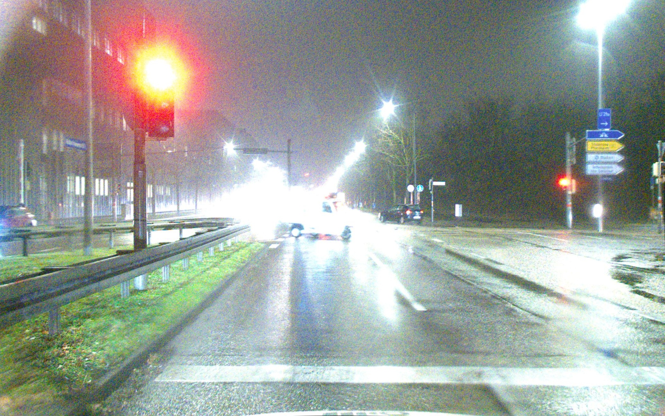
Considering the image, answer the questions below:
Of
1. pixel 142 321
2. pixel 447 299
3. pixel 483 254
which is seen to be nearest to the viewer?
pixel 142 321

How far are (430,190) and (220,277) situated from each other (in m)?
44.1

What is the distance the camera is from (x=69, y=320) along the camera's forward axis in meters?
6.06

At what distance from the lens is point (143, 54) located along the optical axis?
341 inches

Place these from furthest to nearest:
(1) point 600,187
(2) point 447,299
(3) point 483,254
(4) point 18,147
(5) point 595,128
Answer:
(1) point 600,187, (4) point 18,147, (5) point 595,128, (3) point 483,254, (2) point 447,299

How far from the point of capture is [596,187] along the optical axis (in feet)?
167

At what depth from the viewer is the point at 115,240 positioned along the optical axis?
51.3 feet

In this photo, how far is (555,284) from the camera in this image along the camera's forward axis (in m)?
11.0

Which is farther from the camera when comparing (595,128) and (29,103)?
(29,103)

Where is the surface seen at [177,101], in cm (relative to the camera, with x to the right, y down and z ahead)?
(-248, -152, 864)

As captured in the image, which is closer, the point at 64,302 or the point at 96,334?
the point at 64,302

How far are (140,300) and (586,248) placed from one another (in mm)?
15824

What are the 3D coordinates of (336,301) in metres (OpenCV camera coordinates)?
(-0.02, 1.49, 8.98)

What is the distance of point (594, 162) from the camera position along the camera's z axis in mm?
25976

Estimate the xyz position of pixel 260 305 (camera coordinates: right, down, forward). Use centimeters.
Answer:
(-118, 147, 849)

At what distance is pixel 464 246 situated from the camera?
752 inches

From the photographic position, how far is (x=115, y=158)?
44.9 meters

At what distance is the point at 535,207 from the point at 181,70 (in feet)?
154

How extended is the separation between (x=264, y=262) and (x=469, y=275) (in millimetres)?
5252

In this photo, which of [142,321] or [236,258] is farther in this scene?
[236,258]

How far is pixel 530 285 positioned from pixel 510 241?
442 inches

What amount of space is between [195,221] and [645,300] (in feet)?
45.0

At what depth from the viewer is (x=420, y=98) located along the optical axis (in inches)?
2160
